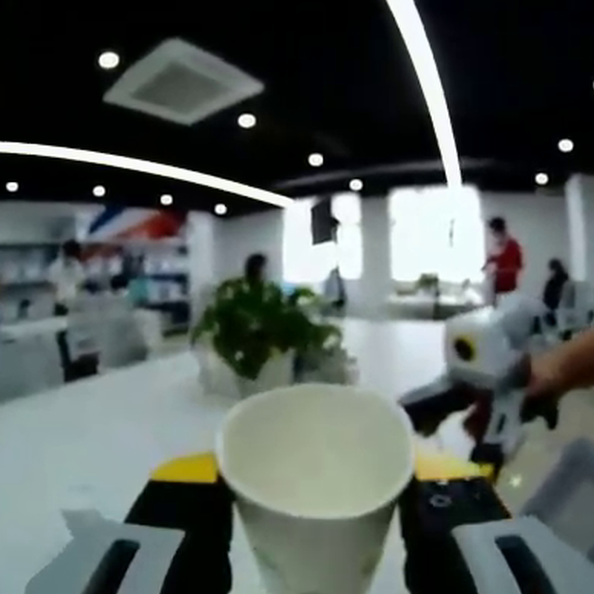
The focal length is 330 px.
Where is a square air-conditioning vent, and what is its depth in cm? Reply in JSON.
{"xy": [179, 83], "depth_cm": 173.1}
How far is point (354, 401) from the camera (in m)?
0.12
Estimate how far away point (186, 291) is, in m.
5.83
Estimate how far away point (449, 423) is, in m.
0.61
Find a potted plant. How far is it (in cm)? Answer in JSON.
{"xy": [265, 334], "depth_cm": 77.4}
